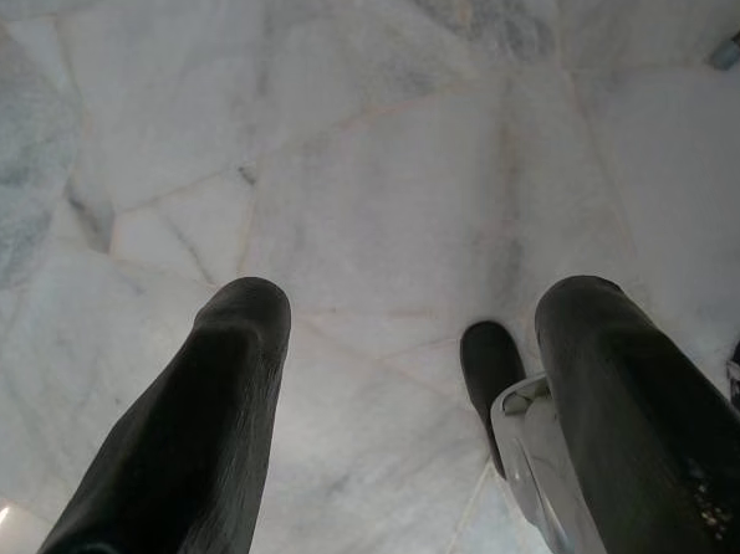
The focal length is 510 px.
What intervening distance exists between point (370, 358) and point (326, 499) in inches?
7.39

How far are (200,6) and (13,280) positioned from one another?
1.513 feet

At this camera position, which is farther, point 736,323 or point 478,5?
point 478,5

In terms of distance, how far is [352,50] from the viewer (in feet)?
2.11

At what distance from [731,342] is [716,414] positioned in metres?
0.63

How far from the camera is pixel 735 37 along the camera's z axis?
55.0cm

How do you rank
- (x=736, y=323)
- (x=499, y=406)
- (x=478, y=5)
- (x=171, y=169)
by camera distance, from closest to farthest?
(x=499, y=406)
(x=736, y=323)
(x=478, y=5)
(x=171, y=169)

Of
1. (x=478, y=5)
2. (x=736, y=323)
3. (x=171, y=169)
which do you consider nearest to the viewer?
(x=736, y=323)

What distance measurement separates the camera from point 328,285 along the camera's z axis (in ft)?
2.11

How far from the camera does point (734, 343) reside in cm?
56.8

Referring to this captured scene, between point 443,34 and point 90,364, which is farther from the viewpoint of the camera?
point 90,364

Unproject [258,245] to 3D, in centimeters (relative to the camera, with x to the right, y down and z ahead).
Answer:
(-14.5, -4.1, 65.8)

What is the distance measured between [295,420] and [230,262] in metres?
0.22

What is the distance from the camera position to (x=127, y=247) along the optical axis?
688mm

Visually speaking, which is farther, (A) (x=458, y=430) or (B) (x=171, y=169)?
(B) (x=171, y=169)

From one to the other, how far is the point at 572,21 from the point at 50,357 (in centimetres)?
81.3

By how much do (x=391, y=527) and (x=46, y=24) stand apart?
0.83 meters

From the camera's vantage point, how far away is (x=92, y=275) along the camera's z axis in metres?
0.69

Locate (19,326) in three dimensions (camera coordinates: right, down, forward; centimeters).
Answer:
(-49.1, 6.9, 71.1)

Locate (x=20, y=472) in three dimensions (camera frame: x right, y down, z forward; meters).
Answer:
(-0.487, 0.273, 0.707)

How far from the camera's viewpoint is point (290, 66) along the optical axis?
656 millimetres

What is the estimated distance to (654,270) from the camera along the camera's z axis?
58.3cm

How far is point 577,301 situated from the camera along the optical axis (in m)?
0.09
